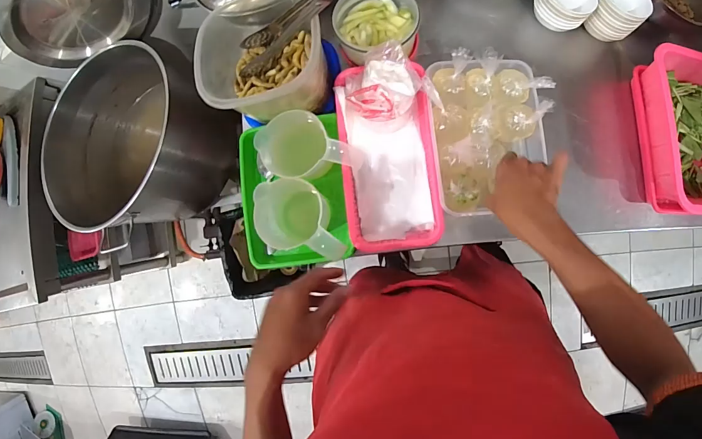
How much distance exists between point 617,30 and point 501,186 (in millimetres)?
425

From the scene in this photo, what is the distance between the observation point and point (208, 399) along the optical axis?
1648 millimetres

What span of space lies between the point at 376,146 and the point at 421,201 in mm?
113

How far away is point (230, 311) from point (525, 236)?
4.621 feet

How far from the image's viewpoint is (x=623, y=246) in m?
1.386

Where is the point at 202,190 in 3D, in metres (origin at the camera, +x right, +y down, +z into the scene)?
(-0.395, -0.089, 0.974)

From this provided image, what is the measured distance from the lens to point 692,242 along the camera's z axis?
132.7 cm

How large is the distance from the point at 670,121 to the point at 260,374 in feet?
2.213

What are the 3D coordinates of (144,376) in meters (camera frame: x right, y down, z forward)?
(-1.121, 0.743, 1.693)

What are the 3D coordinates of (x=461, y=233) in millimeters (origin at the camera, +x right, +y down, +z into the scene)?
(210, 24, 716)

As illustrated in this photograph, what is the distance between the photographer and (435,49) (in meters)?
0.613

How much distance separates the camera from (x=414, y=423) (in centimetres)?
22.8

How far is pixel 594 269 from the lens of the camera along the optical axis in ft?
1.161

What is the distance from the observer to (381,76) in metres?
0.487

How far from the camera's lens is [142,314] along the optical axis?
1.685m

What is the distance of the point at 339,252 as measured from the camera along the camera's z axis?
0.551m
